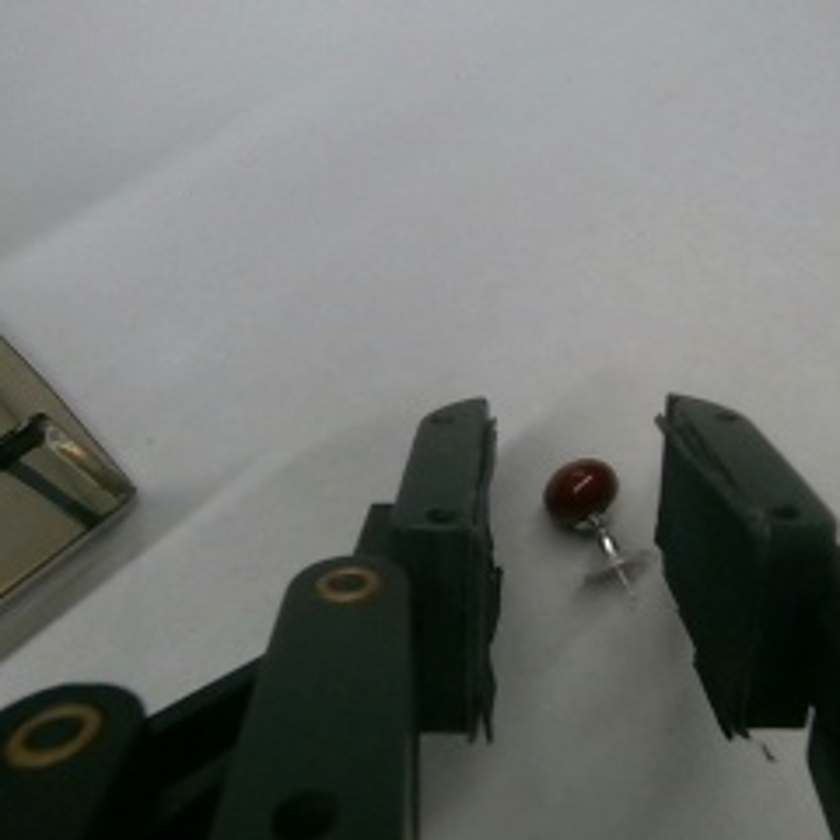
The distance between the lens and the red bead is 11 centimetres.
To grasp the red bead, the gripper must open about 1 centimetre.
